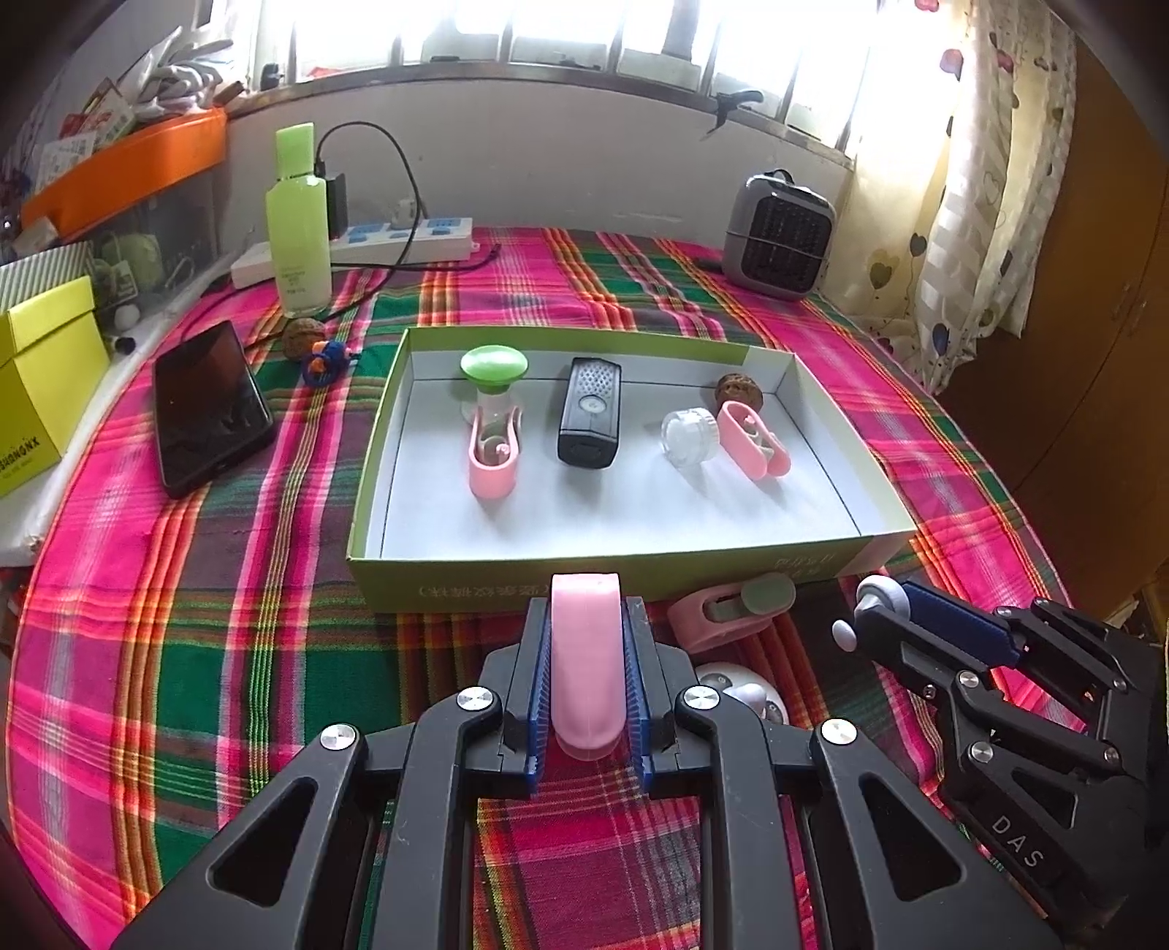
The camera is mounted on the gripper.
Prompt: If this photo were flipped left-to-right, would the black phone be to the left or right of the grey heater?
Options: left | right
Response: right

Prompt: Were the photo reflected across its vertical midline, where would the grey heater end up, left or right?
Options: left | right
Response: left

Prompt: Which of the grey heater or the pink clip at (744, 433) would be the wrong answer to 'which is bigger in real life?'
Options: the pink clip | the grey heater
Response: the pink clip

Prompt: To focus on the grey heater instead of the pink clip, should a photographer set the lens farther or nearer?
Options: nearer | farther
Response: farther

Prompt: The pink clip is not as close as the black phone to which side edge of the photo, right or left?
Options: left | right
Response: left

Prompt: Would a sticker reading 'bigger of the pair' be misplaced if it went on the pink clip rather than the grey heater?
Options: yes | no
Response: yes

